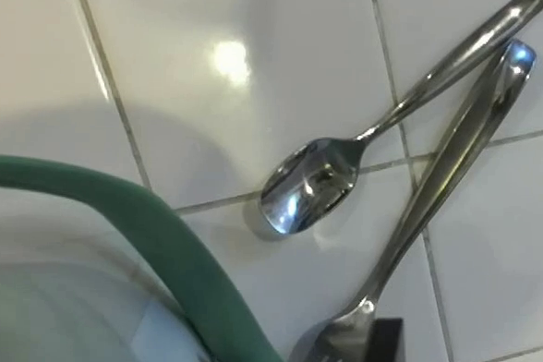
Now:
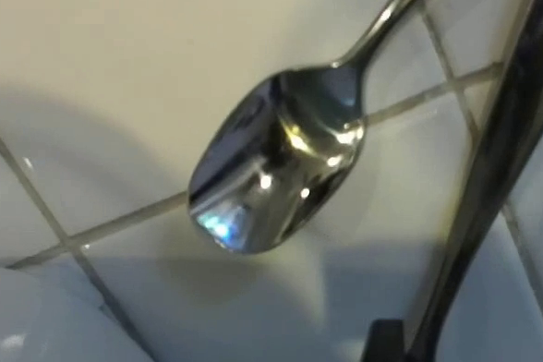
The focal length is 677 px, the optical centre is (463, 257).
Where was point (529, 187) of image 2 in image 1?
[439, 219]
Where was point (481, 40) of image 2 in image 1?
[426, 140]
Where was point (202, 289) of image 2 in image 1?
[238, 255]
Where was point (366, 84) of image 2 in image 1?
[363, 152]
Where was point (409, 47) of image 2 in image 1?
[389, 138]
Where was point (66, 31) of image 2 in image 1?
[203, 97]
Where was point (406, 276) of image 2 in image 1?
[363, 261]
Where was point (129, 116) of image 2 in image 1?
[225, 148]
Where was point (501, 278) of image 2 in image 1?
[416, 269]
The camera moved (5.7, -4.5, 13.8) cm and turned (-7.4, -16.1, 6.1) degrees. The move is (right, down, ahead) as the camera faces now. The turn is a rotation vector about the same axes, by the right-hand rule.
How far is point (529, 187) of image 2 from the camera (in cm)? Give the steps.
Match in image 1: (439, 219)
Lens distortion: small
Corrected for the turn = (439, 219) rotated by (7.4, 16.1, -6.1) degrees = (625, 120)
Shift in x = 625 - 529 = 96 px
Pixels from centre = 625 - 463 = 162 px
Depth = (focal length · move right - pixels from centre · move ahead) / shift = (677 · 5.7 - 162 · 13.8) / 96 = (3858.9 - 2235.6) / 96 = 1623.3 / 96 = 16.9 cm
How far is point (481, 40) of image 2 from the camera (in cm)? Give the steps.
Match in image 1: (426, 140)
Lens distortion: small
Corrected for the turn = (426, 140) rotated by (7.4, 16.1, -6.1) degrees = (603, 38)
Shift in x = 603 - 481 = 122 px
Pixels from centre = 603 - 463 = 140 px
Depth = (focal length · move right - pixels from centre · move ahead) / shift = (677 · 5.7 - 140 · 13.8) / 122 = (3858.9 - 1932) / 122 = 1926.9 / 122 = 15.8 cm
